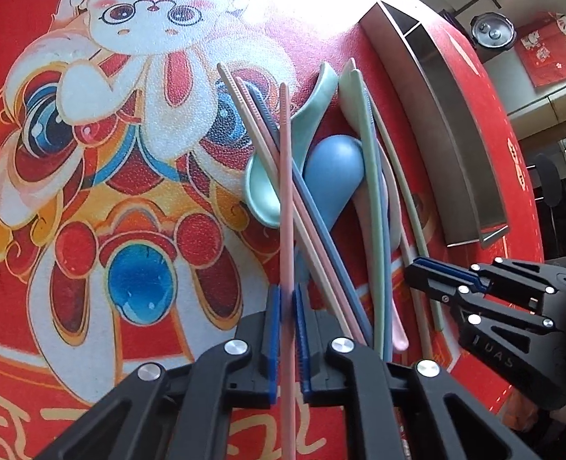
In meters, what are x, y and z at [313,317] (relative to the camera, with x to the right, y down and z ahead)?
(0.011, 0.032, 0.096)

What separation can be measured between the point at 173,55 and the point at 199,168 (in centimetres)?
8.6

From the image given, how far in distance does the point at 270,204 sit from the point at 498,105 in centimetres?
65.7

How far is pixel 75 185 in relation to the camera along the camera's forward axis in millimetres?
111

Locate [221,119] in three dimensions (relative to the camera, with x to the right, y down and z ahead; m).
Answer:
(-0.037, -0.066, 0.153)

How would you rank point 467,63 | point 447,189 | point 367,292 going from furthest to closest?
point 467,63 → point 447,189 → point 367,292

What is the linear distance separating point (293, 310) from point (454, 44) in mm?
648

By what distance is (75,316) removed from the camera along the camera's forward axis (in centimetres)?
10.1

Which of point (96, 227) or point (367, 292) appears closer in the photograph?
point (96, 227)

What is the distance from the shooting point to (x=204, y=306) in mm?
130

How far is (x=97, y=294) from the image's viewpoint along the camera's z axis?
10.8 centimetres

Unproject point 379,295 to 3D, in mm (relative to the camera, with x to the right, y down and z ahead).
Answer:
(56, 38, 151)

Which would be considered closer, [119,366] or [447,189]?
[119,366]

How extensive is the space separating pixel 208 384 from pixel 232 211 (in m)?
0.098

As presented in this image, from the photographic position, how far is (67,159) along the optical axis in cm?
11.0

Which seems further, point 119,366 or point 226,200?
point 226,200

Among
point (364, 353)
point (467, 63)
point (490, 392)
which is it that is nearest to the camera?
point (364, 353)

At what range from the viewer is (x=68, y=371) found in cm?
9.2

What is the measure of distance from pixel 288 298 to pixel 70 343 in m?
0.111

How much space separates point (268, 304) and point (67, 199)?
11.3 centimetres

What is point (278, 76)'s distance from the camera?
0.584ft

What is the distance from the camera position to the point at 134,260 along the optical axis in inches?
4.72

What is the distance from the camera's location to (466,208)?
0.637 ft
